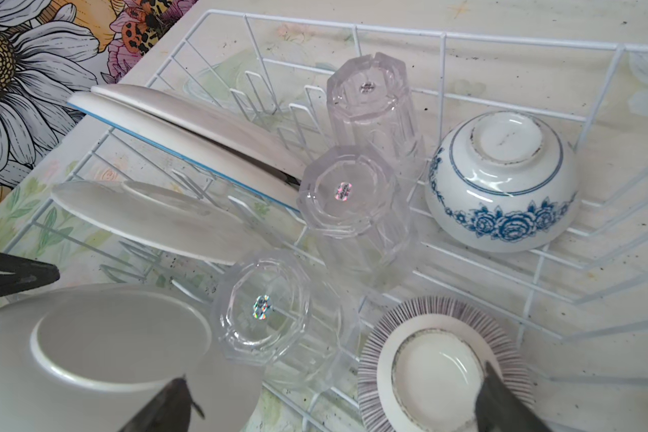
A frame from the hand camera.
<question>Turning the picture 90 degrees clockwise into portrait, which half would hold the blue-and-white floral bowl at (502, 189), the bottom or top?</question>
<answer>bottom</answer>
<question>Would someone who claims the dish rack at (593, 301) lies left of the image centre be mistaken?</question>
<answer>yes</answer>
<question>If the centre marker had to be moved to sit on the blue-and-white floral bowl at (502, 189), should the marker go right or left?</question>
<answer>right</answer>
